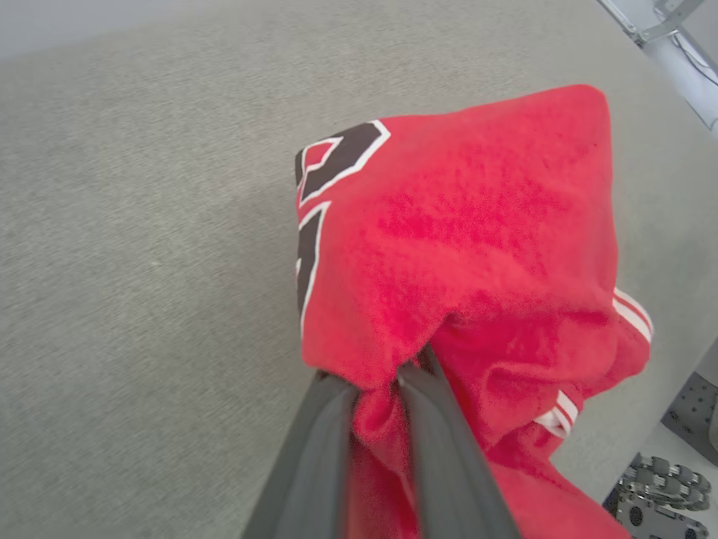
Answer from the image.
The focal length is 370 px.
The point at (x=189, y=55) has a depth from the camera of 11 inches.
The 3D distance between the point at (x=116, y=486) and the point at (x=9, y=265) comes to 5 inches.
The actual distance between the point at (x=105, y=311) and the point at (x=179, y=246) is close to 2 inches.
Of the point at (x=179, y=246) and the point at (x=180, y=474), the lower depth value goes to the point at (x=180, y=474).
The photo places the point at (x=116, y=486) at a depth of 7 inches.
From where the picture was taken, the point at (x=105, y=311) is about 8 inches away.
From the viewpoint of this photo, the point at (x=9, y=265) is 8 inches away.
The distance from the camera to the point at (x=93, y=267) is 8 inches.
